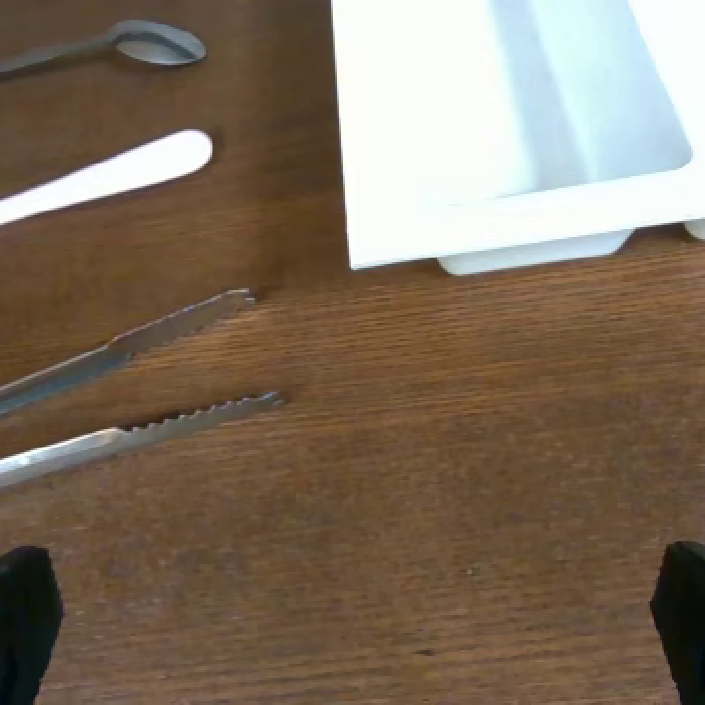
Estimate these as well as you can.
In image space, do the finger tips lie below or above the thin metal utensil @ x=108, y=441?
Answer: Below
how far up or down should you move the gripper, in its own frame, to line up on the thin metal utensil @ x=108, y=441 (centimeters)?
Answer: 4.2 cm down
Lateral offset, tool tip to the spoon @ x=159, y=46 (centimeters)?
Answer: 9.2 cm left
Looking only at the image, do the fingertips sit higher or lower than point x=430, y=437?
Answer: Lower
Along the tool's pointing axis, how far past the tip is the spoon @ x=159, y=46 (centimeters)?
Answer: 25.0 cm
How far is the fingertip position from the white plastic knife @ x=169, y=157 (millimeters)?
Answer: 210 mm
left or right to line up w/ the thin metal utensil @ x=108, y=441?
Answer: Left
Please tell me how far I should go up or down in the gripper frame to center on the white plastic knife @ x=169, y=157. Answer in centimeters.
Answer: 3.1 cm up
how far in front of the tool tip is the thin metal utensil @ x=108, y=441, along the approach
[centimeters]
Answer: 9.9 cm
